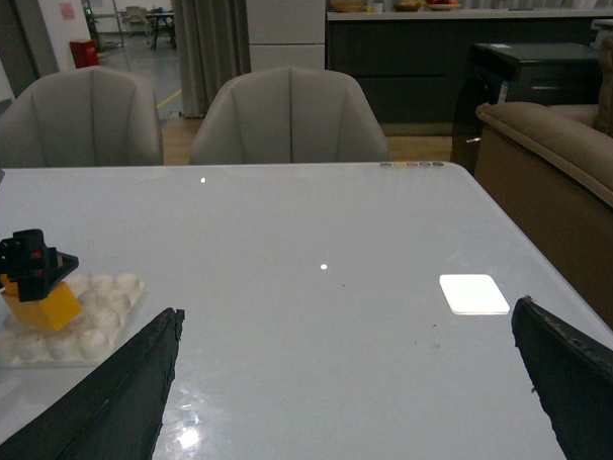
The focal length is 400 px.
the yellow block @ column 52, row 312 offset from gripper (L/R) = left by 245 mm
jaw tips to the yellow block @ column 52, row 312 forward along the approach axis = 214 mm
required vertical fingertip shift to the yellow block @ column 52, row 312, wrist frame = down by 200 mm
